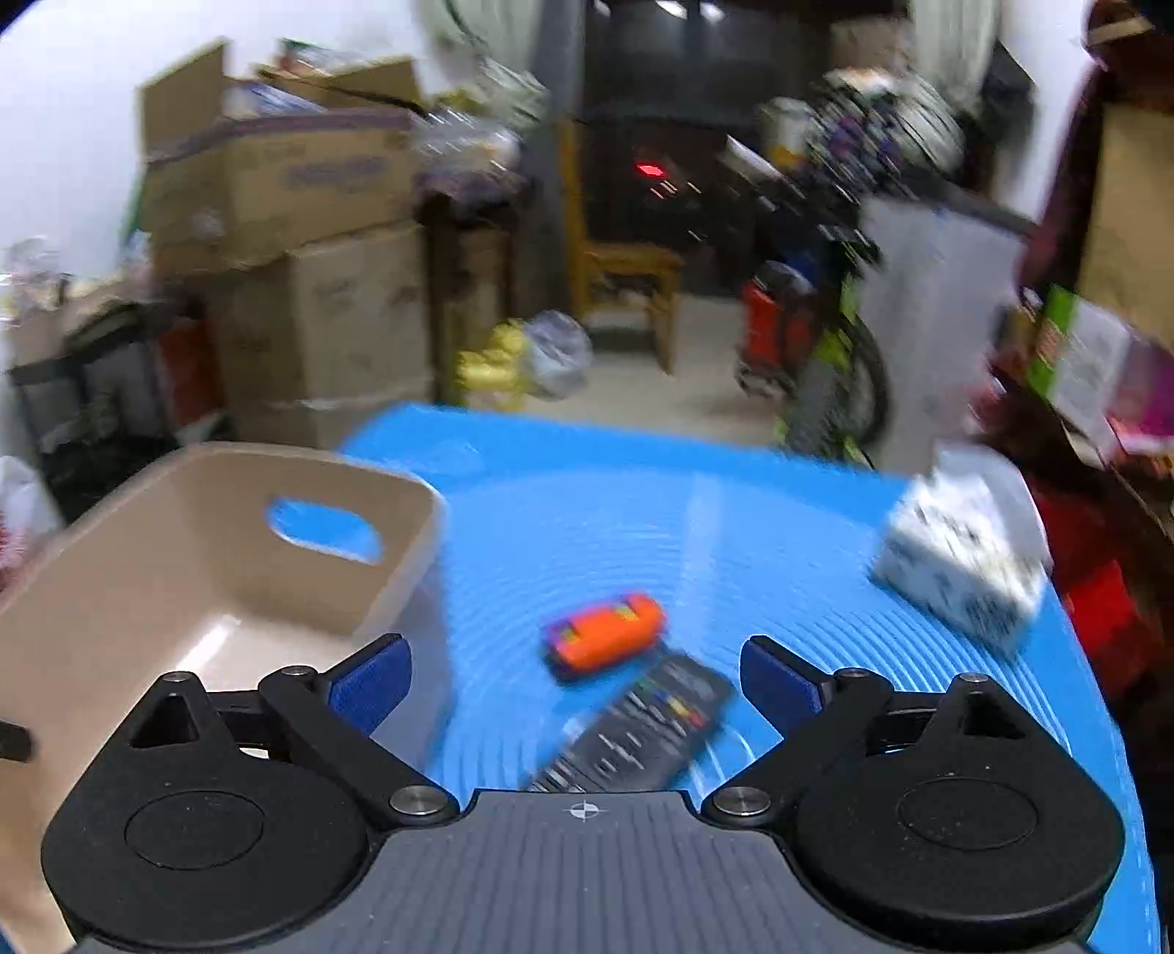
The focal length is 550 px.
Is the width of the orange block at x=604, y=635 over 20 millimetres? (yes/no)
Yes.
To move the dark remote control at x=639, y=727 onto the spot where the orange block at x=604, y=635 is, which way and how far in camera left/right, up/down and forward/back? Answer in mm.
left: 16, up: 35, forward: 51
